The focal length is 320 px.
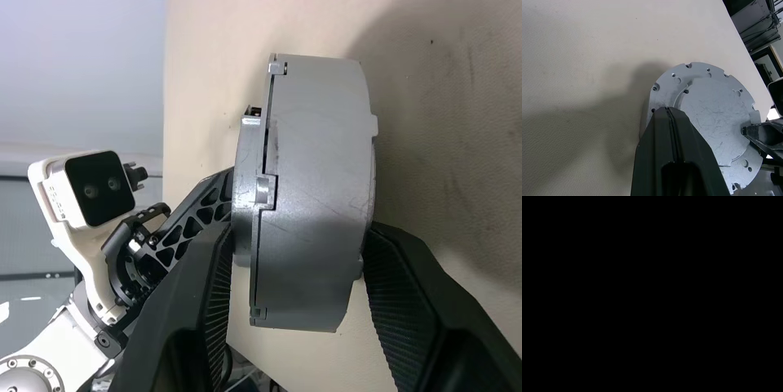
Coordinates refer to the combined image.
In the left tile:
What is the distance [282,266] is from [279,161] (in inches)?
1.08

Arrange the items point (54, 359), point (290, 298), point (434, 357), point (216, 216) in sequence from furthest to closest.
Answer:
point (54, 359), point (216, 216), point (290, 298), point (434, 357)

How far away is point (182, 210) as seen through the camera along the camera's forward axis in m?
0.16

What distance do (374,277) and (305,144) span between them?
3.9 cm

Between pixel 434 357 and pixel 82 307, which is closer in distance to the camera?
pixel 434 357

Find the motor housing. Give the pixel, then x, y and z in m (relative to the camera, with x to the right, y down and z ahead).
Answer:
(314,191), at (0.014, -0.001, 0.081)

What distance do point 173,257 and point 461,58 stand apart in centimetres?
14.2

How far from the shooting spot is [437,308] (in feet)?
0.20

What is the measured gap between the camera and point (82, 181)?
17.1 cm

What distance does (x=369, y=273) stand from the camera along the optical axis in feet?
0.28

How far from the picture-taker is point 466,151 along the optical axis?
3.75 inches

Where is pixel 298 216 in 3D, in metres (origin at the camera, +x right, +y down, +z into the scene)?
(0.010, 0.005, 0.082)

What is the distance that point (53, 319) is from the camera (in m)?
0.22

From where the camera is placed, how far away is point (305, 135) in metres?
0.09

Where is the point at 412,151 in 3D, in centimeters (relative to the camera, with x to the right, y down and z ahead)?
(5.3, -1.5, 11.1)

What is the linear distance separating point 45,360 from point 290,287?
211 mm

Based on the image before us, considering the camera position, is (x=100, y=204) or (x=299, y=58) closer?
(x=299, y=58)

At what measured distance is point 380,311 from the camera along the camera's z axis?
0.267ft
